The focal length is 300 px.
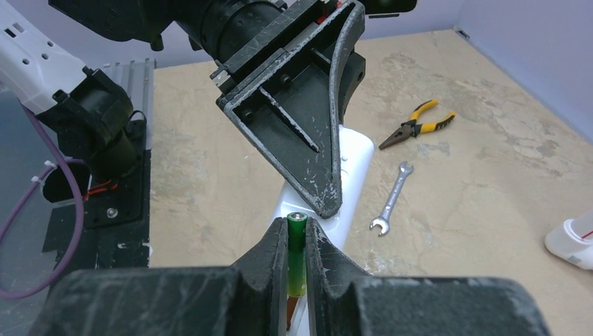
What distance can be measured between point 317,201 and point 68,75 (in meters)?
0.338

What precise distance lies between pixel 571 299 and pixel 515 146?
24.5cm

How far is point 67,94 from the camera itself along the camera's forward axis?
32.5 cm

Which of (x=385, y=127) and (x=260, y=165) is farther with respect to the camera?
(x=385, y=127)

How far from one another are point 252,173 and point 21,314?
0.304 m

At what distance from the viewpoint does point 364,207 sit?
419 mm

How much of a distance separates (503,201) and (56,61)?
1.913ft

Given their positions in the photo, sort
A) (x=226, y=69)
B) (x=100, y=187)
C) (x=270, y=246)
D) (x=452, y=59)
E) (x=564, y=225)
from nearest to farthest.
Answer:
1. (x=270, y=246)
2. (x=226, y=69)
3. (x=564, y=225)
4. (x=100, y=187)
5. (x=452, y=59)

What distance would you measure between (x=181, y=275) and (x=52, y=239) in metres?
0.466

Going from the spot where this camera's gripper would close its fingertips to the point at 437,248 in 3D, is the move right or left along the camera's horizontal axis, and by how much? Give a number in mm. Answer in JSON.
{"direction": "right", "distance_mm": 173}

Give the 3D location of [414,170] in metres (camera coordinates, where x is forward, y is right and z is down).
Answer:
(0.461, 0.171, -0.002)

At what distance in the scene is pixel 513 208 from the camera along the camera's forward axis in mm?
421

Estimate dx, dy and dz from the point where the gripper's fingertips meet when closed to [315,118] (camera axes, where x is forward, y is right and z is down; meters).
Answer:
(0.024, 0.010, -0.056)

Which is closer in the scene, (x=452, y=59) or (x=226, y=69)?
(x=226, y=69)

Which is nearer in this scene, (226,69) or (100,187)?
(226,69)

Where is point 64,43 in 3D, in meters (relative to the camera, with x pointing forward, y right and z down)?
(0.567, -0.449, -0.244)

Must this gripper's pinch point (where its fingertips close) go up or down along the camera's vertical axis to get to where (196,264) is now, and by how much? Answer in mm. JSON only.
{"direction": "down", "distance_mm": 85}

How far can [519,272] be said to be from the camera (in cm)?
36.4

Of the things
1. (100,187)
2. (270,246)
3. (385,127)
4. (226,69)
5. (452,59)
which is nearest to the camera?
(270,246)

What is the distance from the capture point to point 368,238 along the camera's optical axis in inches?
15.37

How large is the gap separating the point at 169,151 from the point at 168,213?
11.6 cm

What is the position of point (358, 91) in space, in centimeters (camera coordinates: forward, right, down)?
(57.9, 10.7, -15.4)

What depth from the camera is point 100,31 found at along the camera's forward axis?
231mm

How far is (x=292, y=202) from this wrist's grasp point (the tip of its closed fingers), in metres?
0.024

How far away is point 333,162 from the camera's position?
0.162 metres

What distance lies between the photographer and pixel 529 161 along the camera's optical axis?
0.477m

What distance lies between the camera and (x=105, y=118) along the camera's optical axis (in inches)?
13.93
